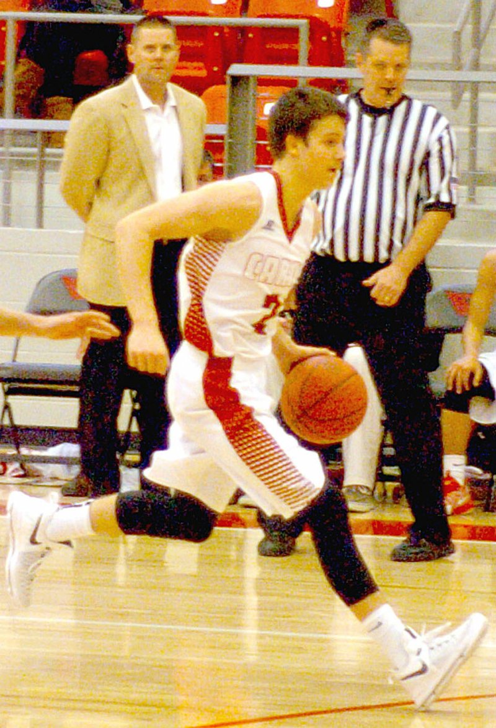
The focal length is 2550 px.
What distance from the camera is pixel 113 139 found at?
1080 centimetres

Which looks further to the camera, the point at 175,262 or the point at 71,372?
the point at 71,372

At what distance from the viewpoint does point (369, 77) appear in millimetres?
9664

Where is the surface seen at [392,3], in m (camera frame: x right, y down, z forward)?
(1.04, -2.61, 18.42)

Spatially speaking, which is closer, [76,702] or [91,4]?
[76,702]

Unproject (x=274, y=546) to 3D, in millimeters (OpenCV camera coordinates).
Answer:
(103, 710, 9937)

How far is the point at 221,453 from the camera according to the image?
675 centimetres

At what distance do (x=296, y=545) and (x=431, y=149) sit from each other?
5.70ft

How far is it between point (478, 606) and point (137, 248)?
8.80 ft

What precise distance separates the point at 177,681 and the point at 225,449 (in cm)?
62

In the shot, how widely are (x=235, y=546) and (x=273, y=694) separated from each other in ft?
12.3

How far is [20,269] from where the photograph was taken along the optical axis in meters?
14.5

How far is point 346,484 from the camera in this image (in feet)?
38.7

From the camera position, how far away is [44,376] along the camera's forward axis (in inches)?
491

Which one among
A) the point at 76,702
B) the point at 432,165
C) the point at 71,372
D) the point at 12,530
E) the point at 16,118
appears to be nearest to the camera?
the point at 76,702

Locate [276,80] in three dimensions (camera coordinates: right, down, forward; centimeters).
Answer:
(19, -187, 1681)

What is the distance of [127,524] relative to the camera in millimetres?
7140

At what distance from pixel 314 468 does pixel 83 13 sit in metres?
9.03

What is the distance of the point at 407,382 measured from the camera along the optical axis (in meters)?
9.68

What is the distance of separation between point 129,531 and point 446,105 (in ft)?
34.4

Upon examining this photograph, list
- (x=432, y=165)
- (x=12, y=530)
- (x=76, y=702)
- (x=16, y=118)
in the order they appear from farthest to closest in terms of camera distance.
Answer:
1. (x=16, y=118)
2. (x=432, y=165)
3. (x=12, y=530)
4. (x=76, y=702)

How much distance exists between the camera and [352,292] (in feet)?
32.1

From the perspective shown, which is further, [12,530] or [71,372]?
[71,372]
